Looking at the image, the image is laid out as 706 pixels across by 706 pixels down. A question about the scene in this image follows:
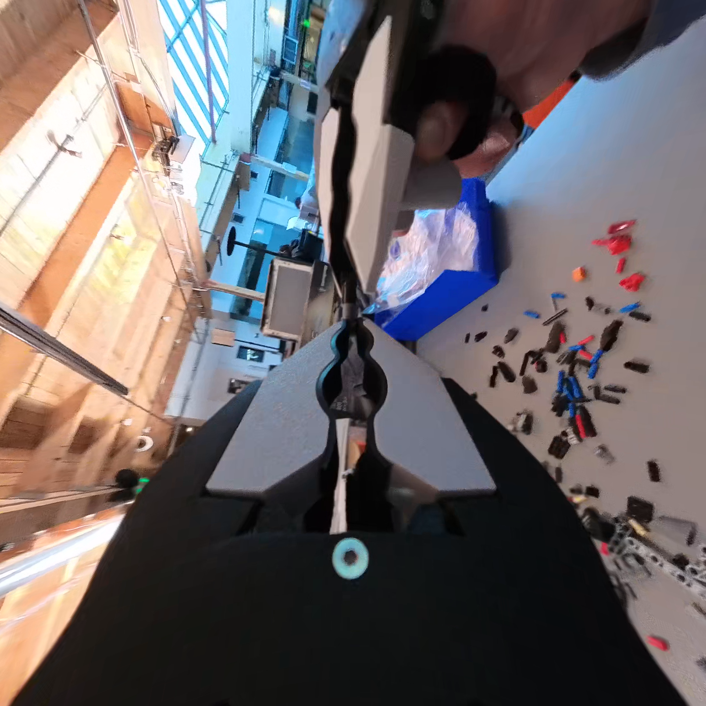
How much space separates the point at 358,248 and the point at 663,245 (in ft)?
1.057

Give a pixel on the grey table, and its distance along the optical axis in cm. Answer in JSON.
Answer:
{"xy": [573, 160], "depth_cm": 38.9}

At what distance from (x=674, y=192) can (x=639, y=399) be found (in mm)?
194

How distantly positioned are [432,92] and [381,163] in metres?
0.038

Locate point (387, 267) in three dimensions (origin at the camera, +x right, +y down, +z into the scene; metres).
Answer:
(0.077, -0.189, 0.657)

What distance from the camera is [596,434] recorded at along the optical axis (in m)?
0.292

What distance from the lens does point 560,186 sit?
15.71 inches

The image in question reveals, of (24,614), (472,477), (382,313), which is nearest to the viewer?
(472,477)

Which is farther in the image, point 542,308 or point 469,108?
point 542,308

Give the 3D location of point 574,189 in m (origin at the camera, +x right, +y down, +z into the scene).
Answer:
(0.282, -0.208, 0.377)

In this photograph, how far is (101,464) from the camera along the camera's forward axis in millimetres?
4676

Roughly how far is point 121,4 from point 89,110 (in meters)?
1.020

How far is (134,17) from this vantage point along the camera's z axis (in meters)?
3.031

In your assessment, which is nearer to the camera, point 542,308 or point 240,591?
point 240,591

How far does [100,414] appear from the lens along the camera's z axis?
4780 millimetres

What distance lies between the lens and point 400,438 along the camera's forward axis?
2.94 inches

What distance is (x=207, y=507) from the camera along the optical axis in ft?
0.198

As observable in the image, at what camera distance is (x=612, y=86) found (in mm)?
357
